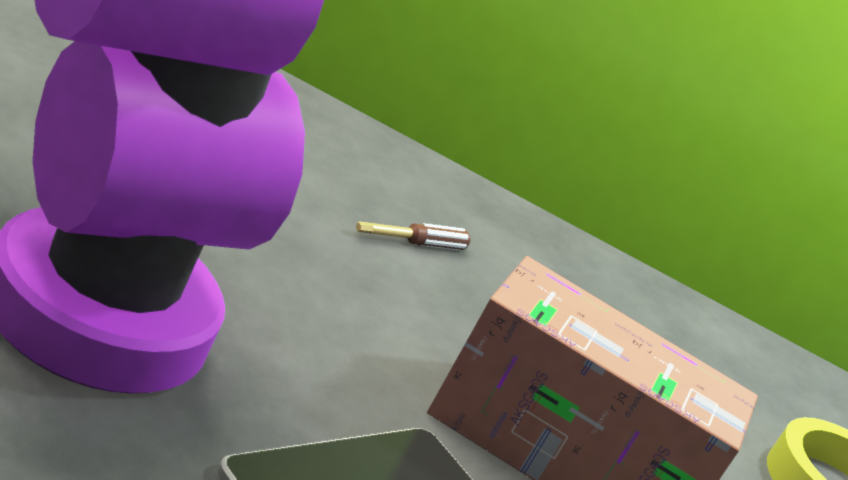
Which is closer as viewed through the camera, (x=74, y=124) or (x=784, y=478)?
(x=74, y=124)

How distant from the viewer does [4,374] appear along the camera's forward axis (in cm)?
75.8

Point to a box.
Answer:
(587, 390)

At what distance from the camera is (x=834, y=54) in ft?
4.361

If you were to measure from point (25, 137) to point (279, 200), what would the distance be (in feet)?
0.841

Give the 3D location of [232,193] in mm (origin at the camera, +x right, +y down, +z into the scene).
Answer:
(-93, -23, 754)

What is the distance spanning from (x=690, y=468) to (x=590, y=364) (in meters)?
0.079

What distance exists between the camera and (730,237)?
1413mm

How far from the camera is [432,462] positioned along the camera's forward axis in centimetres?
83.9

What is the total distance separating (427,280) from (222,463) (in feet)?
0.969

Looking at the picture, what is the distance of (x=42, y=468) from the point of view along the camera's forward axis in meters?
0.714

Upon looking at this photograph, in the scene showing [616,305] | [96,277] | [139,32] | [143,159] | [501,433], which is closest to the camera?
[139,32]

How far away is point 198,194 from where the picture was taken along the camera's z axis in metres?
0.744

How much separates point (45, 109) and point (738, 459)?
50.2 centimetres

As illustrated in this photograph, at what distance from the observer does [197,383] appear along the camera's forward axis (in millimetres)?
820

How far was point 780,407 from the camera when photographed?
1099mm

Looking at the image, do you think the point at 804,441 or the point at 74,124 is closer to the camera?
the point at 74,124

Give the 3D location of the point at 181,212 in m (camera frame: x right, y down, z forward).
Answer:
(-0.117, -0.013, 0.747)
